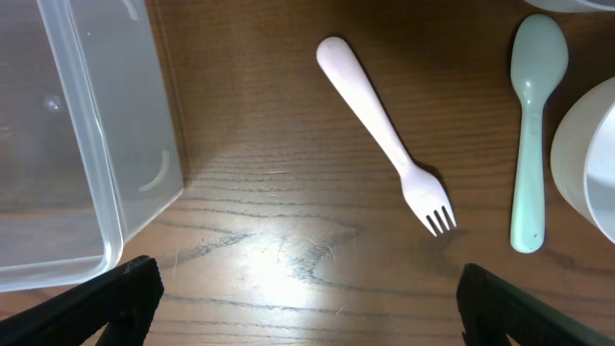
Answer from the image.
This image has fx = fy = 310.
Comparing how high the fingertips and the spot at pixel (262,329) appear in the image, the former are higher.
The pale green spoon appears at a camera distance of 192 mm.
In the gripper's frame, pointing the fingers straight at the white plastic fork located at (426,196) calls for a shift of 84 mm to the right and 34 mm down.
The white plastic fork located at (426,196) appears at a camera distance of 216 mm.
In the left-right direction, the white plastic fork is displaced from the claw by 84 mm to the right.
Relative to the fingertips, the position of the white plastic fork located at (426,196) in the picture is higher.
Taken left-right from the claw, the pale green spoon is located 145 mm to the right.
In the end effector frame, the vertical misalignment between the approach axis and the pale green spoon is 52 mm up.
